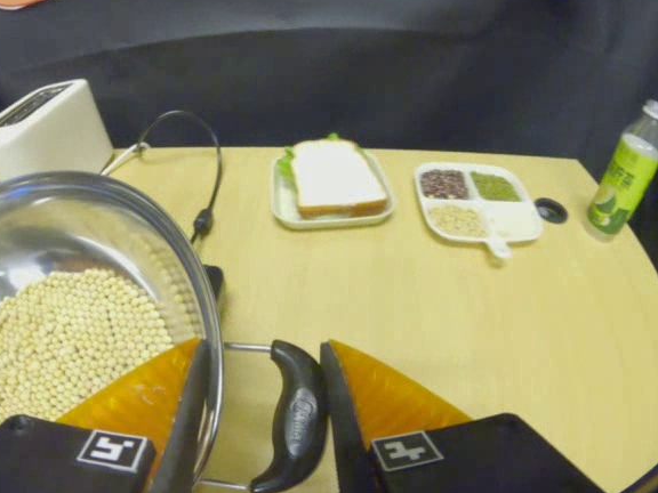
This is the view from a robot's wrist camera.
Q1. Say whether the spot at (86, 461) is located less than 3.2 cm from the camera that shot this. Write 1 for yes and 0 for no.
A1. 0

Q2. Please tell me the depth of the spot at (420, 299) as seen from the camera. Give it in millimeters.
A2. 364 mm

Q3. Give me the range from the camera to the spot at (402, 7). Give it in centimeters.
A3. 48.8 cm

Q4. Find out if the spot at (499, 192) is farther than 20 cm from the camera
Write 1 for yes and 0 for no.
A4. 1

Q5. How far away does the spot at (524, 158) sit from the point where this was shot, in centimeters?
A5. 55.4 cm

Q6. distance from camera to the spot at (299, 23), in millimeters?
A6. 511 mm

